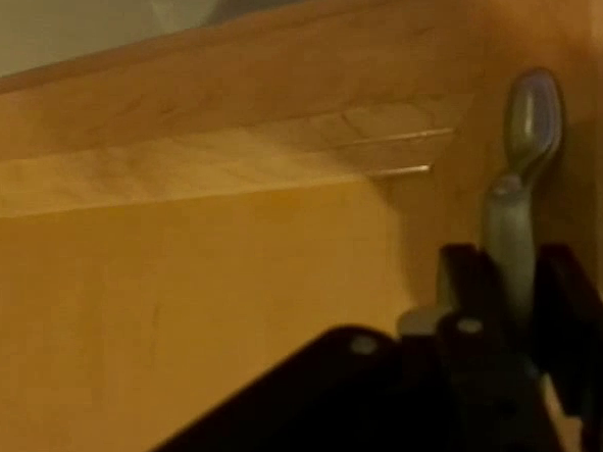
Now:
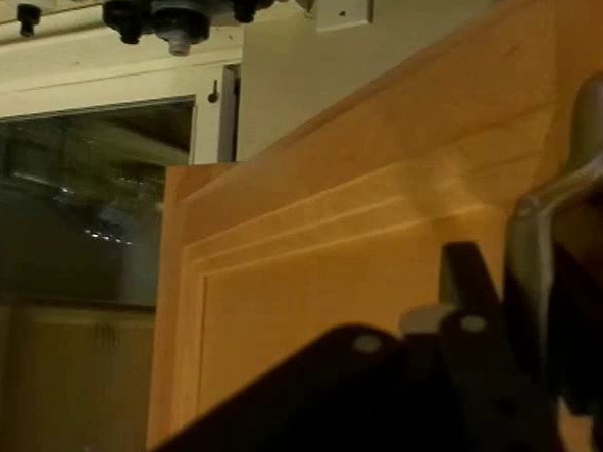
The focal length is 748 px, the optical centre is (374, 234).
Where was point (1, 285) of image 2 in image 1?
out of view
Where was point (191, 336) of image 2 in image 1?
out of view
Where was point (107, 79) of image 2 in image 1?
out of view
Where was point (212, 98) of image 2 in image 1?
out of view
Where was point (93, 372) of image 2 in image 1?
out of view
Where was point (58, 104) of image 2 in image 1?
out of view
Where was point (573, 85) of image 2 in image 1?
moved
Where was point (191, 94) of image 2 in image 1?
out of view
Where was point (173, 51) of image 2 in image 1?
out of view
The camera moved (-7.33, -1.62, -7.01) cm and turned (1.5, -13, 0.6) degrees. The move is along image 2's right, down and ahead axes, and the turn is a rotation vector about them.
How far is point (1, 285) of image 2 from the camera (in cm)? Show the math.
In image 1: out of view, so can't triangulate
Depth ≈ 119.9 cm
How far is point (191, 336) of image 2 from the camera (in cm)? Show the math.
In image 1: out of view, so can't triangulate
Depth ≈ 49.3 cm
